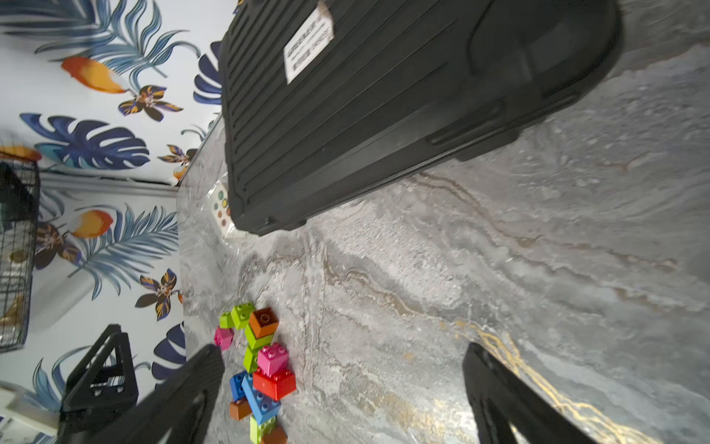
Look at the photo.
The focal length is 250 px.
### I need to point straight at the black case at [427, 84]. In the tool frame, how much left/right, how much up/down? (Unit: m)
0.048 m to the right, 0.088 m up.

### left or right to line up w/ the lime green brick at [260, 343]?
Left.

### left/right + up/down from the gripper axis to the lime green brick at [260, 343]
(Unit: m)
0.128 m to the left, 0.235 m down.

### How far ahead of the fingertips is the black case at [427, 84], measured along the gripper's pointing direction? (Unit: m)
Approx. 0.101 m.

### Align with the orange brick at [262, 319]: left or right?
Left.

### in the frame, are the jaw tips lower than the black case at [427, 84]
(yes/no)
Yes.

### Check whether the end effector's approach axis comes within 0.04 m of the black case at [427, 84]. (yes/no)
No.

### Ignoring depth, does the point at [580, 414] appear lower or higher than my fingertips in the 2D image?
Lower.

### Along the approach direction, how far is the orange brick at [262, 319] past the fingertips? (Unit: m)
Approx. 0.209 m.

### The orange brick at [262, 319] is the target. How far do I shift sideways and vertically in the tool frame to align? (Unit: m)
0.126 m to the left, 0.209 m down.

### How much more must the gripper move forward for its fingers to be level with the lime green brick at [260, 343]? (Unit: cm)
Approx. 19.1 cm.

